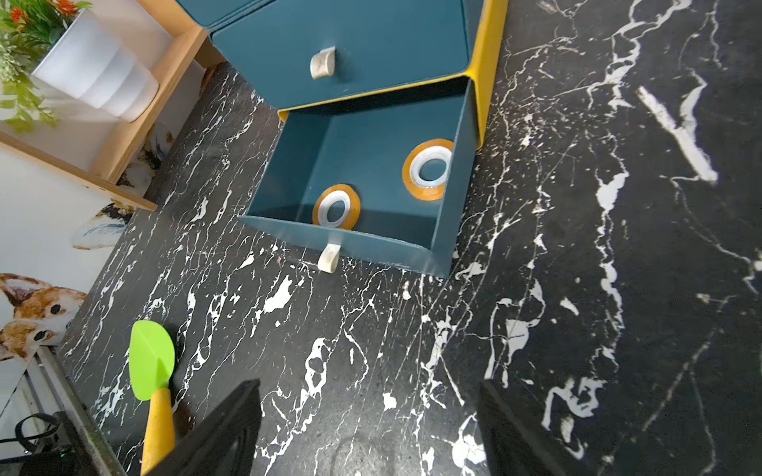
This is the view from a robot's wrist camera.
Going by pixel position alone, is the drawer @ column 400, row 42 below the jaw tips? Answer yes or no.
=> No
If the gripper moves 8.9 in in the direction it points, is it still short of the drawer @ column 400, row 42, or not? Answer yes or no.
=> No
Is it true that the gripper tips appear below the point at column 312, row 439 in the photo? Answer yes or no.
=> No
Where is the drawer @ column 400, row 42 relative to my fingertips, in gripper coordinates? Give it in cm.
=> Right: 1.7 cm / up: 11.7 cm / forward: 13.6 cm
